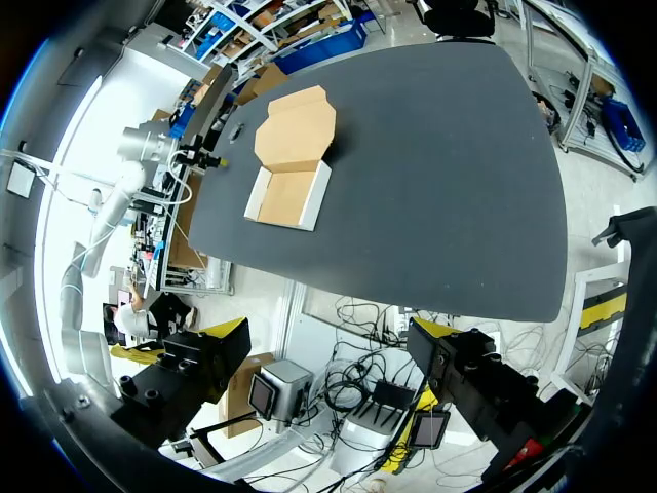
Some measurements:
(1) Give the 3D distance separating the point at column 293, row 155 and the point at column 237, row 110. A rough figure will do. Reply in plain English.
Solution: Around 71 centimetres, point to point.
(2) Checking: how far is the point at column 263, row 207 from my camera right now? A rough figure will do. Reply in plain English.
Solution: 54 centimetres from the camera.
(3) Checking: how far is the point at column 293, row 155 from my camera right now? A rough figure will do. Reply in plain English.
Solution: It's 46 centimetres away.
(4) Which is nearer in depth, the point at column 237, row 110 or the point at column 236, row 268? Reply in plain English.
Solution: Looks like the point at column 237, row 110.
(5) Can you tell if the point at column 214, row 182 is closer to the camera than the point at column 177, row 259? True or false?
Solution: True.
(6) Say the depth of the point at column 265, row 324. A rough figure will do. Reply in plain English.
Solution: About 147 centimetres.
